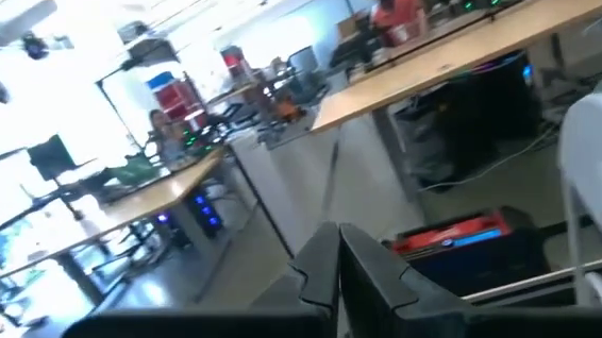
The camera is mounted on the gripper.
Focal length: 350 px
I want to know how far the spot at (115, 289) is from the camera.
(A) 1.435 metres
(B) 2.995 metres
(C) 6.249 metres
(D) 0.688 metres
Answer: B
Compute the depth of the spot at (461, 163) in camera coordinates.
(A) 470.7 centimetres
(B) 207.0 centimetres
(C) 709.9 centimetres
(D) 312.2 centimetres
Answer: B
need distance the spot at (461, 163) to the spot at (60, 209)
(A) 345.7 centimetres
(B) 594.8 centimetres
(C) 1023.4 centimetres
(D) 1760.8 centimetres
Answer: A
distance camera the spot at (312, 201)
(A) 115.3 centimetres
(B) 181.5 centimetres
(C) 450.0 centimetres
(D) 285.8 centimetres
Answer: D
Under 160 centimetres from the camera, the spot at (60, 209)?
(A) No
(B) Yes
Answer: A
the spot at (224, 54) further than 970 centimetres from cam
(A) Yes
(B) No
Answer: B
